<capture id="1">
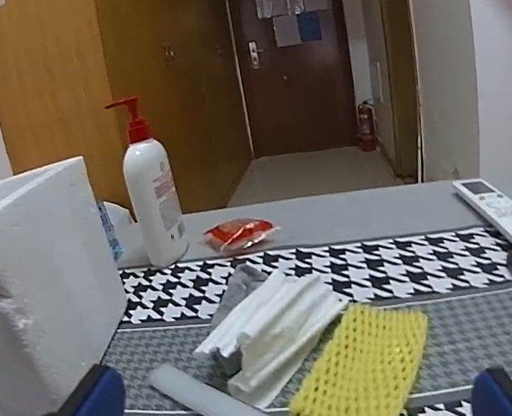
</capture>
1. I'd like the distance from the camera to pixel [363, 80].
366.3 centimeters from the camera.
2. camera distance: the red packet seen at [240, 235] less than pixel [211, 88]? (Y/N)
Y
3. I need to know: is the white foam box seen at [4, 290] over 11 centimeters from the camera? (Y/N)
Y
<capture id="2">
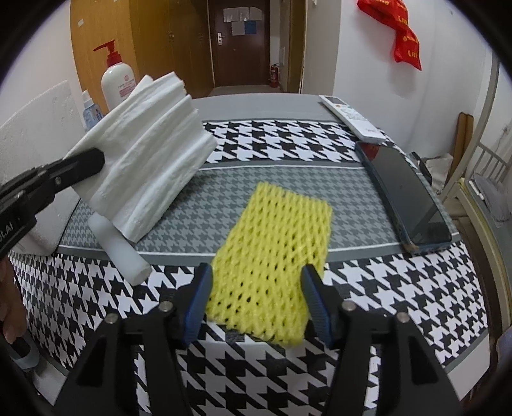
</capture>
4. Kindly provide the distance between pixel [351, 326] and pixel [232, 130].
Around 27.2 centimeters.
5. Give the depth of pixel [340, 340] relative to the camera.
I'd say 6.2 centimeters.
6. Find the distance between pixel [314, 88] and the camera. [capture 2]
It's roughly 125.8 centimeters from the lens.
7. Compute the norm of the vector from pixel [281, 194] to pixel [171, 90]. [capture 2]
Estimated: 12.6 centimeters.
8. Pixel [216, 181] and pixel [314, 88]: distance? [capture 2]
approx 154.1 centimeters
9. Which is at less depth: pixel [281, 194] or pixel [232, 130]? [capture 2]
Looks like pixel [281, 194].
